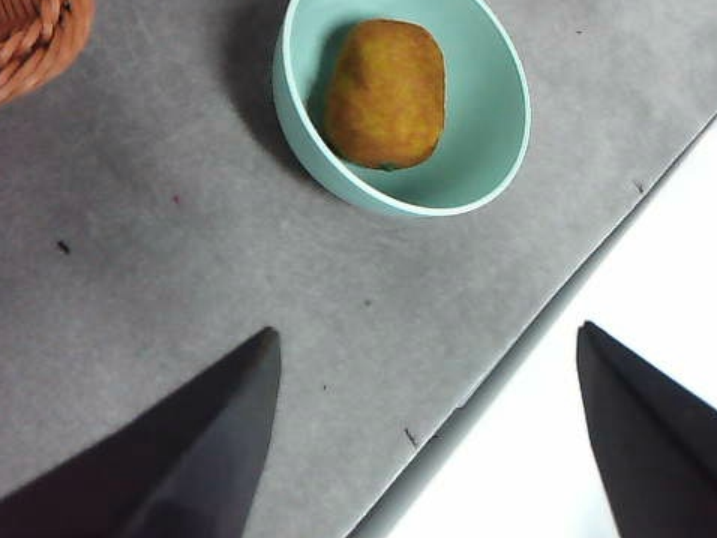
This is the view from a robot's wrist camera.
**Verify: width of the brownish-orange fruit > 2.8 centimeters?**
Yes.

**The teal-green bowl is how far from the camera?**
33.4 centimeters.

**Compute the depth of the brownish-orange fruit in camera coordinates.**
29.0 centimeters.

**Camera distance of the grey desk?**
26.2 centimeters.

